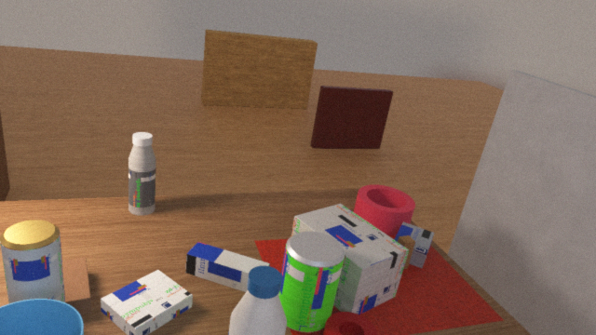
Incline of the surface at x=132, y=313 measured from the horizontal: 0 deg
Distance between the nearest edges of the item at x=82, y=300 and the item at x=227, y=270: 126mm
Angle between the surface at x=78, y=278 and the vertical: 90 deg
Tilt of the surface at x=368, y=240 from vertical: 90 deg
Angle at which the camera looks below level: 24 deg
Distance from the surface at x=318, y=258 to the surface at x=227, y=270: 152mm
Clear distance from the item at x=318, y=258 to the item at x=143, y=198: 293mm
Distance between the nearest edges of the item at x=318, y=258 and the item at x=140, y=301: 109mm
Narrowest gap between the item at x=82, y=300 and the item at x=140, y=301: 11mm
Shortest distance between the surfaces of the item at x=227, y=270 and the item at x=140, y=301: 39mm
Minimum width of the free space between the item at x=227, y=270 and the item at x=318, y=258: 28mm
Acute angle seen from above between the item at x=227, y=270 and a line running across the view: 16 deg
